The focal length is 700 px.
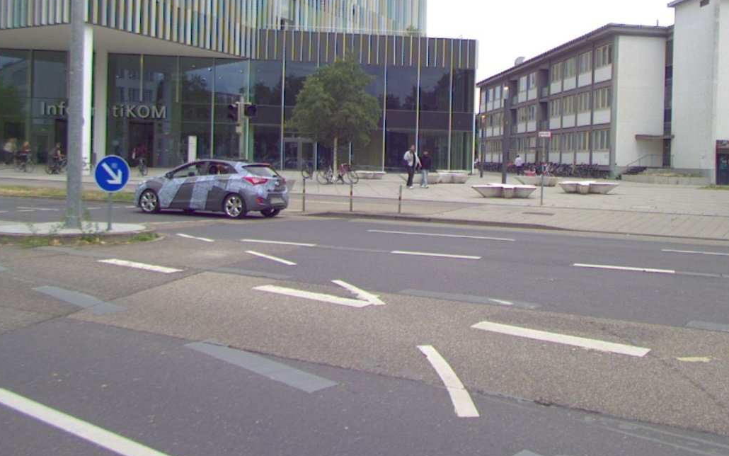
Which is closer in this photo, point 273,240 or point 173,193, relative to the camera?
point 273,240

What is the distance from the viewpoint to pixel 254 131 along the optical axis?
5131 cm

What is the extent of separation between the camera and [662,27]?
50.6m

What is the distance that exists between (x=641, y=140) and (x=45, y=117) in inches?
1707

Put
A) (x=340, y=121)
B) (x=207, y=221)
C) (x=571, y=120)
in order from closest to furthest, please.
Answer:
(x=207, y=221)
(x=340, y=121)
(x=571, y=120)

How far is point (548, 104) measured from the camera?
215 feet

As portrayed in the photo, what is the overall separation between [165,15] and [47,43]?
368 inches

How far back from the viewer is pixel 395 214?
62.1 feet

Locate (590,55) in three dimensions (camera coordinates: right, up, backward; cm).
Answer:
(1873, 1364, -5624)

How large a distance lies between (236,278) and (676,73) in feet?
163

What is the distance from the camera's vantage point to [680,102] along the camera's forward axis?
4935 centimetres

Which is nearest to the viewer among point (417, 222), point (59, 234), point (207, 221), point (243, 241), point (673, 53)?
point (59, 234)

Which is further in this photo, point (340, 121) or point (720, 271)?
point (340, 121)

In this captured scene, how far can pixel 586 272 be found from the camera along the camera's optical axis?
9.24 metres

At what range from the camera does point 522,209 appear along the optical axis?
20.1 metres

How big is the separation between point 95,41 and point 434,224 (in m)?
35.8

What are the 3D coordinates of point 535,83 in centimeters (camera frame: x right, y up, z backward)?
(1752, 1411, -7012)

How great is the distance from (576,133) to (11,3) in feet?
141

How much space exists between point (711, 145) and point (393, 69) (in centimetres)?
2278

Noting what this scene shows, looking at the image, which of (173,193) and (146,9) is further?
(146,9)

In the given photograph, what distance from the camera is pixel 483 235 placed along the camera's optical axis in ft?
47.1

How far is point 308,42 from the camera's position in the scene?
50.9 metres

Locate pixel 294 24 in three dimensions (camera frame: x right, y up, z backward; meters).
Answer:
(-5.54, 15.50, -54.95)
